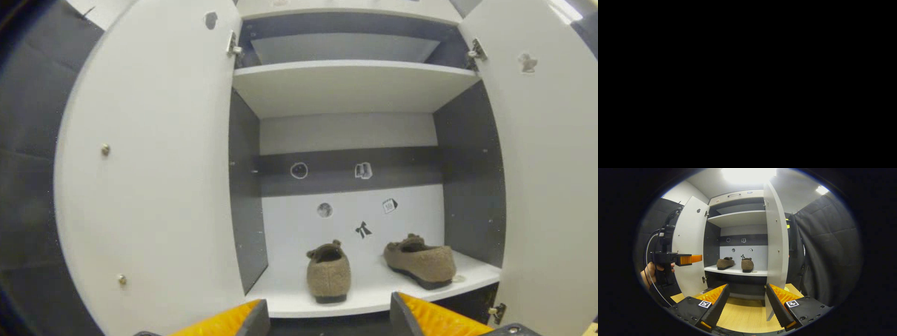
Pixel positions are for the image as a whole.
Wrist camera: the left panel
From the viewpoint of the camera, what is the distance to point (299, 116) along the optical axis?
64.2 cm

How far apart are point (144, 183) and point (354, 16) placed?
1.801 feet

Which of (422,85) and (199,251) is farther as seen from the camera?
(422,85)

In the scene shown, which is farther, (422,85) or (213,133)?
(422,85)

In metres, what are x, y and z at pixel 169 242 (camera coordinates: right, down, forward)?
(-0.136, 0.085, 0.209)

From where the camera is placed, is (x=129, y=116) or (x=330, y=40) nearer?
(x=129, y=116)

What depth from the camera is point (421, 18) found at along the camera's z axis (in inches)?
15.54

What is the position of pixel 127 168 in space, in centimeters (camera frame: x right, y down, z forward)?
(-14.7, -0.2, 16.3)

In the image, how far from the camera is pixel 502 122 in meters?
0.317

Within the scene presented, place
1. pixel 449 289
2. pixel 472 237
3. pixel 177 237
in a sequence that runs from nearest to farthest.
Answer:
pixel 177 237
pixel 449 289
pixel 472 237

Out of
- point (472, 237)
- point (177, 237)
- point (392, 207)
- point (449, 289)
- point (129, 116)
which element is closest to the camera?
point (129, 116)

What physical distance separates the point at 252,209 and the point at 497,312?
61.8 centimetres

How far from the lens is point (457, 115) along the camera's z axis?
1.581ft

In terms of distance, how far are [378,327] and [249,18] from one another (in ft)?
2.754

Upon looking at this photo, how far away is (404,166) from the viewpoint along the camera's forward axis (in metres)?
0.600

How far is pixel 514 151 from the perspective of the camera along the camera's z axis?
0.960 feet

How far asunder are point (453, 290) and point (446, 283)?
22 millimetres

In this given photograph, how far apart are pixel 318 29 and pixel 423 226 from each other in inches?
25.77

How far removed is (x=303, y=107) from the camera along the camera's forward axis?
59.6cm

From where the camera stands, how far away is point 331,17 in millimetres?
437

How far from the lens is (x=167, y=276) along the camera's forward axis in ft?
0.618

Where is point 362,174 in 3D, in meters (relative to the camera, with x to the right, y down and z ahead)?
(0.167, 0.020, 0.607)

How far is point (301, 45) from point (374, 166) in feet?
1.379
